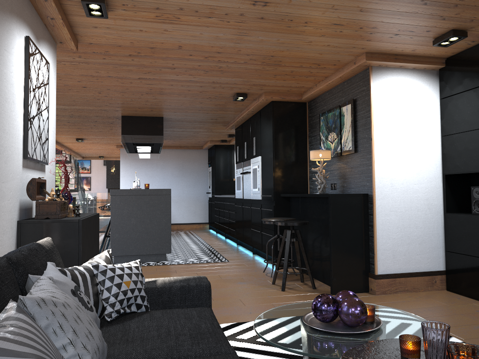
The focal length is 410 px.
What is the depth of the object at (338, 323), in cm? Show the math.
Edge pixels: (302, 318), (382, 324)
Real size: about 40.8 cm
Size in the image = sqrt((382 - 302)^2 + (324 - 318)^2) = 80 px
Distance from the camera = focal length * real size / size in the image = 410 * 40.8 / 80 = 209.1 cm
